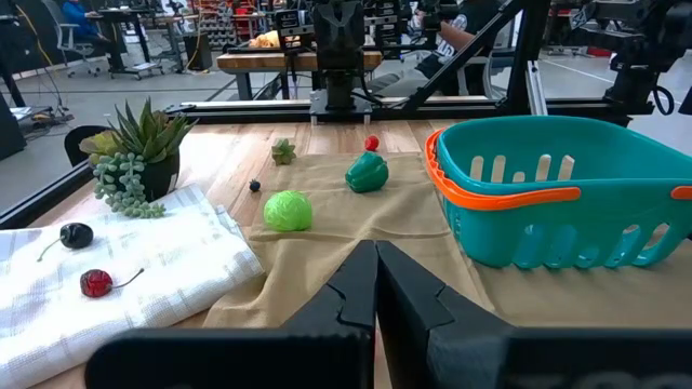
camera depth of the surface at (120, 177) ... 0.394 meters
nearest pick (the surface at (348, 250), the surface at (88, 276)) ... The surface at (88, 276)
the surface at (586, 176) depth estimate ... 0.399 meters
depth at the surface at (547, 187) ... 0.252 meters
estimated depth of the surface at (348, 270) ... 0.082 meters
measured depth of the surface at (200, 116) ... 0.730 meters
